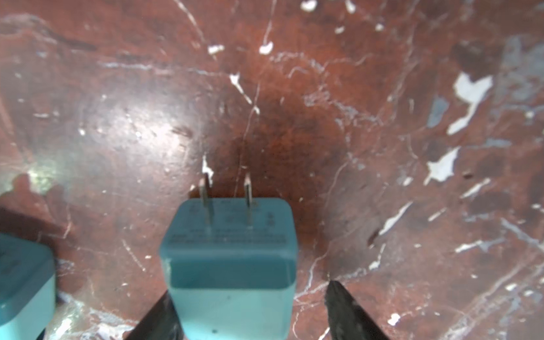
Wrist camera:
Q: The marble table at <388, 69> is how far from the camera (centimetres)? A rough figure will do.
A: 7cm
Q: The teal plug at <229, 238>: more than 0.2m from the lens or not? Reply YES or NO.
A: NO
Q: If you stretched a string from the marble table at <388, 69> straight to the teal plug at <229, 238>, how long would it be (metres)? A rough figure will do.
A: 0.07m
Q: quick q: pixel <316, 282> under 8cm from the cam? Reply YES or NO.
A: NO
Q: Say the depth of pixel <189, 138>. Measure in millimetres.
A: 73mm
